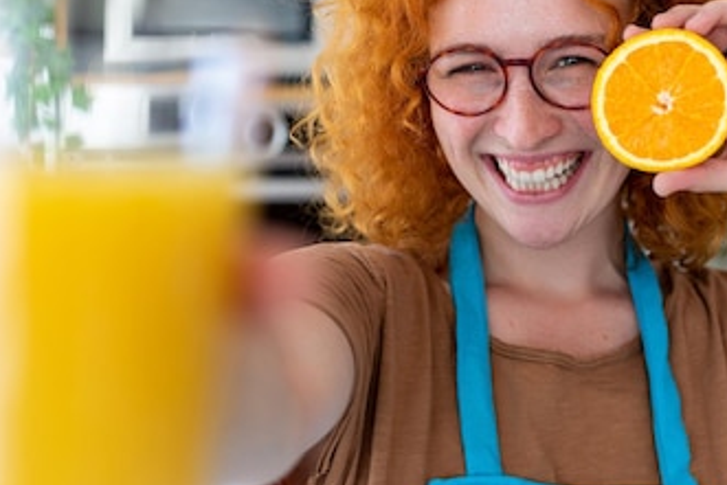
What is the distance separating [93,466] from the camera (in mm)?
444

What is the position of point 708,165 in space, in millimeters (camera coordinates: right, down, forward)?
(339, -75, 1240)

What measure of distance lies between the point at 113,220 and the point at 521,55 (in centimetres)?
89

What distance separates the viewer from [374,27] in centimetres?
144

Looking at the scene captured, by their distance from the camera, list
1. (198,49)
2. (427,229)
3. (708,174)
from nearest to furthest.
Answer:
(198,49)
(708,174)
(427,229)

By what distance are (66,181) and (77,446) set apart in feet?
0.30

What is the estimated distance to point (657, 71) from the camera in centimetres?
117

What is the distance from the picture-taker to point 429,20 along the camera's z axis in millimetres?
1342

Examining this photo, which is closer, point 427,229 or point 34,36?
point 34,36

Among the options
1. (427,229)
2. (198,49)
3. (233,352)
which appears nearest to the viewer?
(198,49)

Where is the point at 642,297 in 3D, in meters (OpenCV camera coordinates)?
(0.31, 0.06, 1.40)

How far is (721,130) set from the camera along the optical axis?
1166 millimetres

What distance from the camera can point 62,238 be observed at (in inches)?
16.7

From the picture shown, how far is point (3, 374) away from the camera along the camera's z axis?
425 millimetres

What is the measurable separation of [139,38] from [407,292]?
96cm

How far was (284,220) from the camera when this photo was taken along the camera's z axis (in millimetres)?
2706

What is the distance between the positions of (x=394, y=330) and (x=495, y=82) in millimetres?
271

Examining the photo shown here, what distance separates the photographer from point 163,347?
45 cm

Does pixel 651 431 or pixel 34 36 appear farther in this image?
pixel 651 431

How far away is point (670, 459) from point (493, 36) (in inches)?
18.1

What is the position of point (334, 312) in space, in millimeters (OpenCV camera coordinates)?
(-26, 64, 1188)

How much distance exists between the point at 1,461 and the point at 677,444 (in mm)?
965

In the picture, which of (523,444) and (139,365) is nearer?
(139,365)
